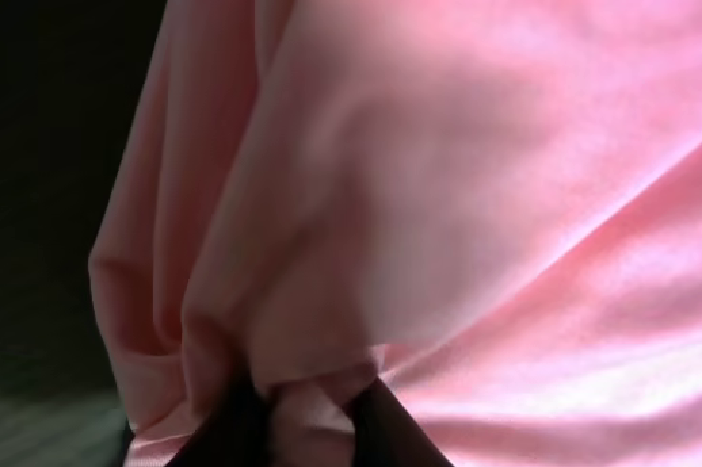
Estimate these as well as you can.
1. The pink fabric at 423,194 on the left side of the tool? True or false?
False.
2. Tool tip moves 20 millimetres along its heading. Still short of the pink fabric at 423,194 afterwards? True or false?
False.
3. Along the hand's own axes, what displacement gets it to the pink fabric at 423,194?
Right 24 millimetres, up 44 millimetres and forward 8 millimetres.
